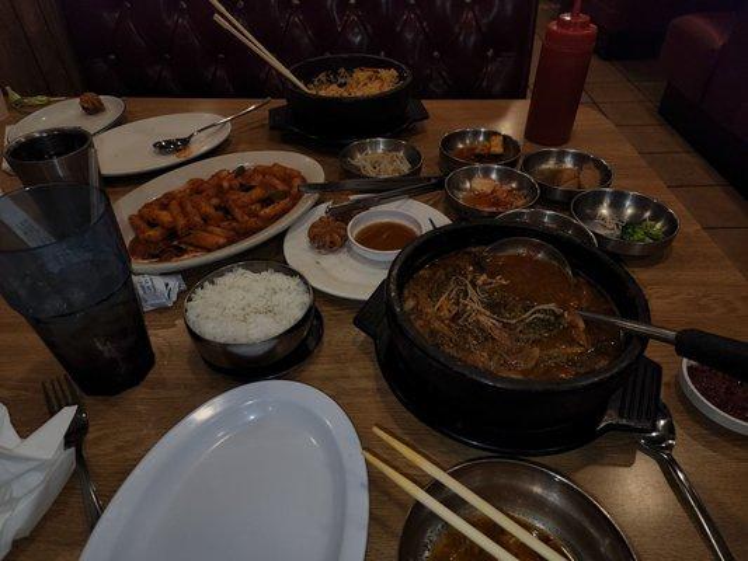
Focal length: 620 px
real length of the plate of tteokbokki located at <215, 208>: 25 centimeters
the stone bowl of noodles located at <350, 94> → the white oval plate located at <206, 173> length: 24 centimeters
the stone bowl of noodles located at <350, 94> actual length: 18 centimeters
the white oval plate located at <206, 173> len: 27 centimeters
